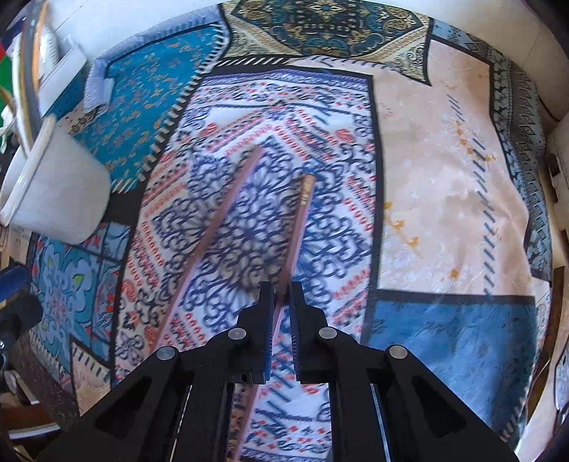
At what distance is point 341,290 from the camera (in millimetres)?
126

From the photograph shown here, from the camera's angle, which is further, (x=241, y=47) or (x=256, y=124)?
(x=241, y=47)

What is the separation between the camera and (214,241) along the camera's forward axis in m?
0.139

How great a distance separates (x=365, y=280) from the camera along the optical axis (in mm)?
126

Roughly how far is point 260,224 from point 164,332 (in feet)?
0.318

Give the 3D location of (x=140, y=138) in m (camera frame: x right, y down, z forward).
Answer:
(-0.137, -0.090, 0.173)

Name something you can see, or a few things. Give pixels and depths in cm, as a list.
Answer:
- patterned cloth (450, 175): 13.9 cm

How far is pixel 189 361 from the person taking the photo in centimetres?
6.3

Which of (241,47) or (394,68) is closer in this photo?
(394,68)

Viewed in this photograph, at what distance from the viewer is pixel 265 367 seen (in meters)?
0.067

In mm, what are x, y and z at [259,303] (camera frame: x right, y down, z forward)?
(-11, 32, 98)

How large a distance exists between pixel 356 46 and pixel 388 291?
10.31 inches

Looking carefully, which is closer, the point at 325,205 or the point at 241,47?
the point at 325,205

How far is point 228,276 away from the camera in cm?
13.2

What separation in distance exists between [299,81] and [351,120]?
0.066 metres

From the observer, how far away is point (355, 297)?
12.4 centimetres

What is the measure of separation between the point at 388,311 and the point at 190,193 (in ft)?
0.501

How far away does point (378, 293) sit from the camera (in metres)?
0.123
